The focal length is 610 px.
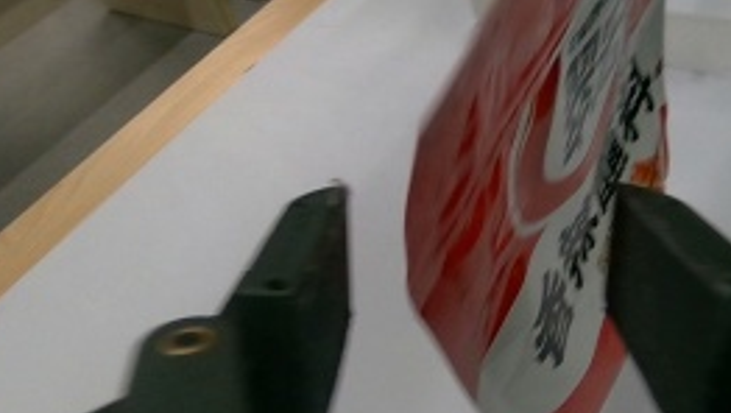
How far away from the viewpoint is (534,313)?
158 mm

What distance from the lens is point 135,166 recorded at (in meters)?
0.510

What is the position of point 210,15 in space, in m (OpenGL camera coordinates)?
(-0.436, 0.544, -1.756)

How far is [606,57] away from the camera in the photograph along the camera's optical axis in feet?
0.492

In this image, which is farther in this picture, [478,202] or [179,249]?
[179,249]

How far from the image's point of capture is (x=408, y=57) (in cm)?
48.7

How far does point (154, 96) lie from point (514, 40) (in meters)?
1.682

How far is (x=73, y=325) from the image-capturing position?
15.33 inches

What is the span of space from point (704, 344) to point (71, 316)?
1.304 ft

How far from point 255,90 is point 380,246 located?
0.208 m

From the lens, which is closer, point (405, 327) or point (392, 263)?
point (405, 327)

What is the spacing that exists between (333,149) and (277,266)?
0.360 m

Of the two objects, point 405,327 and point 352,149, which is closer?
point 405,327

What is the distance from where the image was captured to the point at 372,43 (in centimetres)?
51.3

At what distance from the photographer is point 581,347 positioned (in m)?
0.185

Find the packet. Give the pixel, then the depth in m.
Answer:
(539, 168), 0.140 m

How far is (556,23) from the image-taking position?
12.7 cm

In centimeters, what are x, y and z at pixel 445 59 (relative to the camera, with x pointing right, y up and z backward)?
(6.4, 11.6, -47.4)
